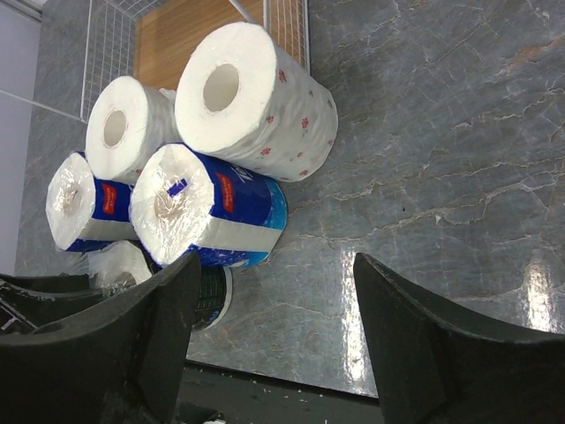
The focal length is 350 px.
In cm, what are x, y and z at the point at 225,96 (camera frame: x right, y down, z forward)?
(-4.6, -9.6, 28.6)

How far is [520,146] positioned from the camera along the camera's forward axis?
0.850 feet

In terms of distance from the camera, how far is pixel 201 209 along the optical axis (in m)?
0.27

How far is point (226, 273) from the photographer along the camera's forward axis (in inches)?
15.11

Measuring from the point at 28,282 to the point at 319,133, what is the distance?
0.31 m

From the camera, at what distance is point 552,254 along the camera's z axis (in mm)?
241

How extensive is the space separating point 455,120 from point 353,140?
90 millimetres

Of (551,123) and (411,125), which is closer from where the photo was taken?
(551,123)

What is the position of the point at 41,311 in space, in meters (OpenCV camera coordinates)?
(-0.184, 0.076, 0.263)

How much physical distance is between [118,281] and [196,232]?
0.395 feet

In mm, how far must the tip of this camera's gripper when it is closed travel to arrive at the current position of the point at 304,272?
200

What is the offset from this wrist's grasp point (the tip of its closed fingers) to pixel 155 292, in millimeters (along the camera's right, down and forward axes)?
(-34, 2, -50)

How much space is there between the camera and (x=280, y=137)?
0.28m

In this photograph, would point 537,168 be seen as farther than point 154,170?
No

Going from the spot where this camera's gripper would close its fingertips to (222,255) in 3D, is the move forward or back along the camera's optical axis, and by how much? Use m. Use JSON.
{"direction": "forward", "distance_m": 0.160}

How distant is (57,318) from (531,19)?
440 mm

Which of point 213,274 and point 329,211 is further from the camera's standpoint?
point 213,274

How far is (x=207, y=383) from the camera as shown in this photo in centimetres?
38.9

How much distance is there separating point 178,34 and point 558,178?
0.47m

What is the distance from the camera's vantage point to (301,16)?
37.4 centimetres

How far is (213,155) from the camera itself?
0.28 m

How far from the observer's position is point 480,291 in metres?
0.26

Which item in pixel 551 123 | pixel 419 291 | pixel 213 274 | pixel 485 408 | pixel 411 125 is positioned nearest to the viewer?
pixel 485 408

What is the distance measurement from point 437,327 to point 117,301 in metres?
0.08

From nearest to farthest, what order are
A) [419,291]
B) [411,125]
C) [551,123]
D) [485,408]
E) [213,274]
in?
[485,408] < [419,291] < [551,123] < [411,125] < [213,274]

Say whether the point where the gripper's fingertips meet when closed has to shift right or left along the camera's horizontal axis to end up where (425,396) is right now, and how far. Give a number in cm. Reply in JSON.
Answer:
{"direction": "right", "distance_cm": 3.5}

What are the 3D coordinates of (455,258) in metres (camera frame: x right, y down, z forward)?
(0.139, 0.036, 0.273)
